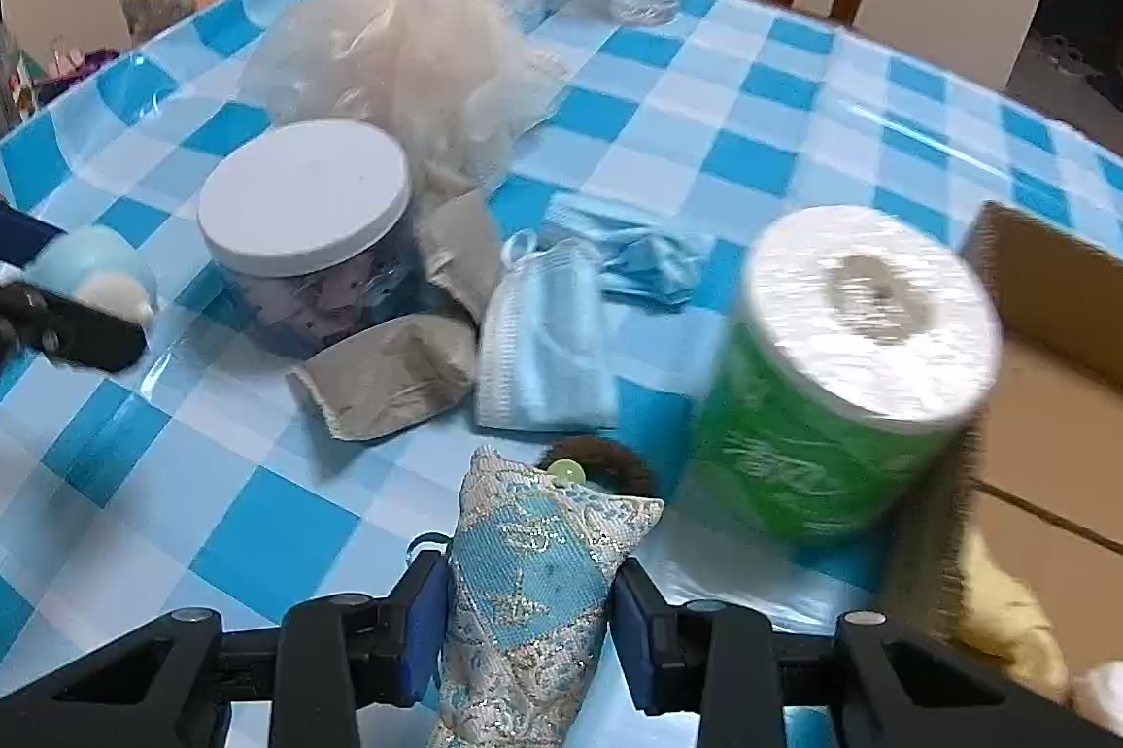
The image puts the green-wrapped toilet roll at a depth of 0.21 m.
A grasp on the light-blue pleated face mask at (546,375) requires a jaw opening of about 0.05 m.
